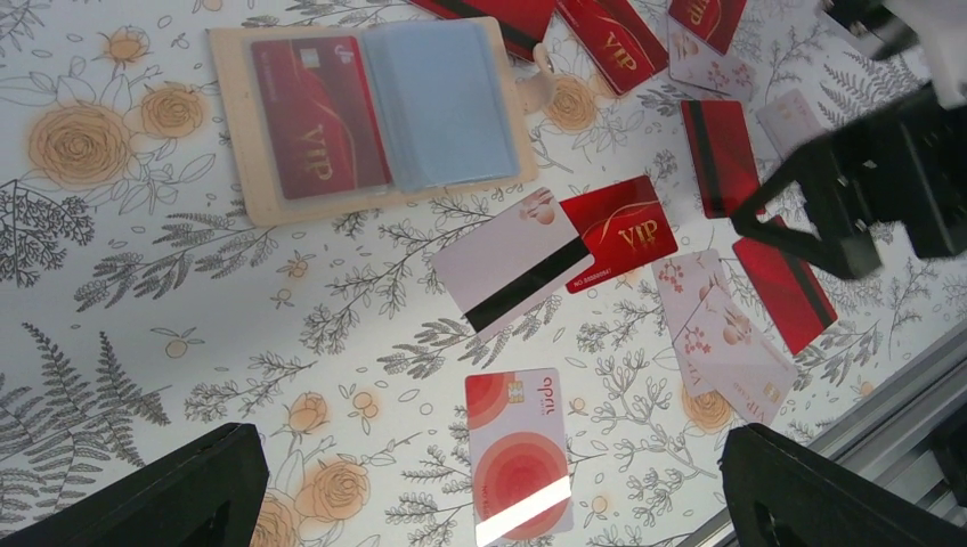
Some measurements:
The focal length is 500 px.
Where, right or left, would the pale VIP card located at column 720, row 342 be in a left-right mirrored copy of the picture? Left
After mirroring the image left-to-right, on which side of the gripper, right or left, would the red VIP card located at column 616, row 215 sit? Left
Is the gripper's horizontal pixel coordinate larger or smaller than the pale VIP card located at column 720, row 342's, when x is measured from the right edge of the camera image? Larger
